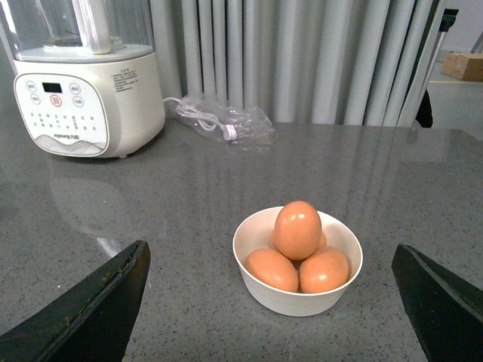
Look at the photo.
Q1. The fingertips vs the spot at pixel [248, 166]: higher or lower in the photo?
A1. lower

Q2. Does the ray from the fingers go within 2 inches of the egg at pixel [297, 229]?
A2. no

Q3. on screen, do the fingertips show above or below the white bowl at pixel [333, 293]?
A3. above

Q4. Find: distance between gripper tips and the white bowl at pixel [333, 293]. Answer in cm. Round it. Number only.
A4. 17

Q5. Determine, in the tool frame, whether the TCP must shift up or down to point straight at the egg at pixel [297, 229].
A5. down

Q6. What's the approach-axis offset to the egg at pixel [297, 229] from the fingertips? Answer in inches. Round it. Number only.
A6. 5

